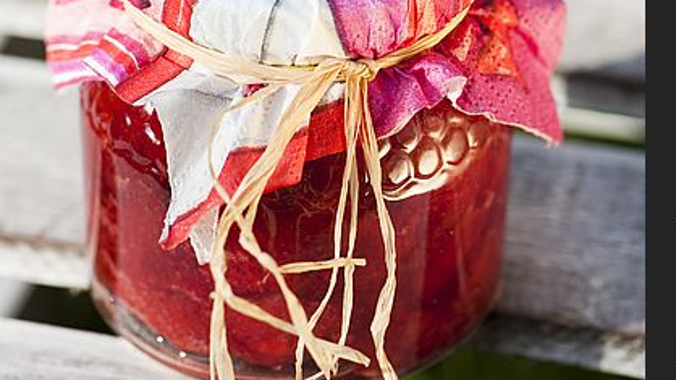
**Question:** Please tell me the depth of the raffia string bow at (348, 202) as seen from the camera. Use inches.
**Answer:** About 17.9 inches from the camera.

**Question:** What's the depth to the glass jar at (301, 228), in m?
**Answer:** 0.456 metres.

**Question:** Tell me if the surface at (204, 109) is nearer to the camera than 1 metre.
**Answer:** yes

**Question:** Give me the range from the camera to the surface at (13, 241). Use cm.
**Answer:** Its depth is about 53.1 centimetres.

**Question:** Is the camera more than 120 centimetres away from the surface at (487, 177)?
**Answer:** no

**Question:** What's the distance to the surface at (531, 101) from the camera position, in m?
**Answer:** The depth is 0.478 metres.

